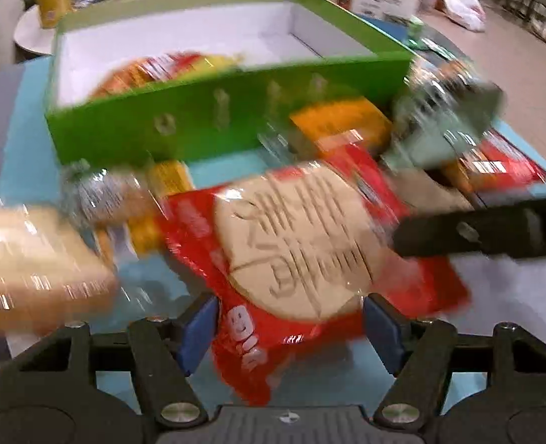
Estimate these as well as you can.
range offset pixel <115, 76> behind pixel <34, 286>: 8.3 cm
the green box located at <229, 121> depth (from camera): 24.9 cm
the red cracker bag located at <313, 260> camera range: 15.5 cm
camera-nearest of pixel <545, 127> and pixel <30, 236>: Pixel <30, 236>
camera proximity pixel <206, 27> vs pixel <271, 239>: Pixel <271, 239>
pixel <94, 177> depth (from camera): 19.2 cm
